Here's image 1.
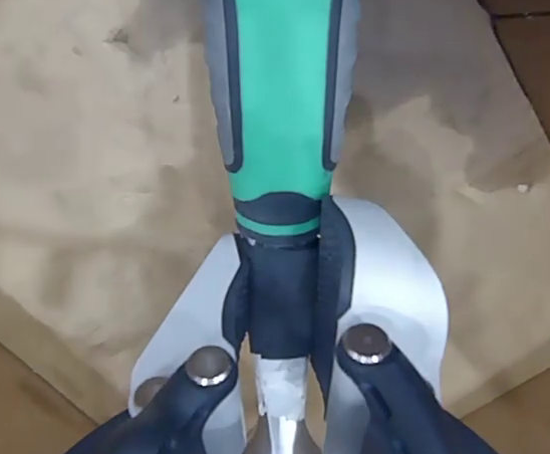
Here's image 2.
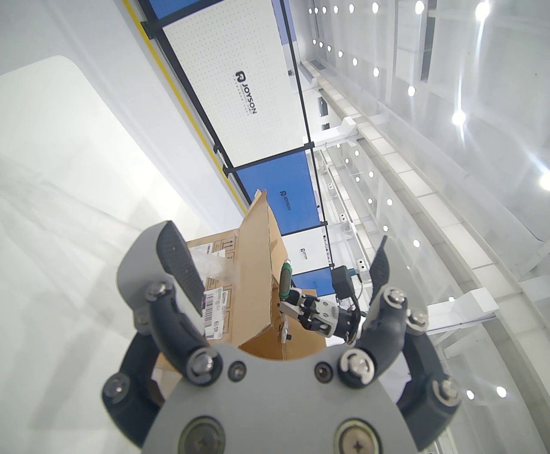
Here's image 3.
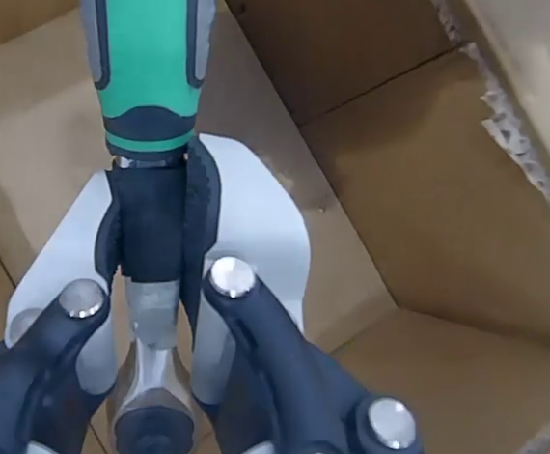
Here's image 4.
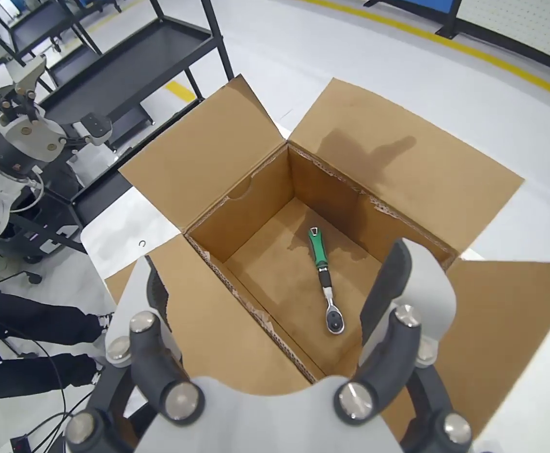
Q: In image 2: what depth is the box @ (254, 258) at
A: Around 318 millimeters.
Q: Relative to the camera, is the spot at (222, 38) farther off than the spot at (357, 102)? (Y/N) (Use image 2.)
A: N
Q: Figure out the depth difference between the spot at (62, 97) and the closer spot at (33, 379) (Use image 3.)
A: Approximately 208 millimeters.
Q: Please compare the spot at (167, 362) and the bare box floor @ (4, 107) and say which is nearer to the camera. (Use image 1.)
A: Looks like the spot at (167, 362).
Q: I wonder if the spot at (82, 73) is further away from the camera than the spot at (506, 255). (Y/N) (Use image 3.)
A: Y
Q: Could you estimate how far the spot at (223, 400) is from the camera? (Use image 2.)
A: The spot at (223, 400) sits about 53 millimeters away.
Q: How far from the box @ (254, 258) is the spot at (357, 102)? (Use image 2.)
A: Somewhere around 8052 millimeters.
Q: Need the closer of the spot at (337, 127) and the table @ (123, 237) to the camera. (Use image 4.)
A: Pretty sure it's the spot at (337, 127).
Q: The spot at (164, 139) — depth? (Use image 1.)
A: 165 millimeters, roughly.
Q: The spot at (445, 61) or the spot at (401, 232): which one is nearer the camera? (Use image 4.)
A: The nearer one is the spot at (401, 232).
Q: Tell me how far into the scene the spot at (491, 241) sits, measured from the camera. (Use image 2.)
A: About 3792 millimeters from the camera.
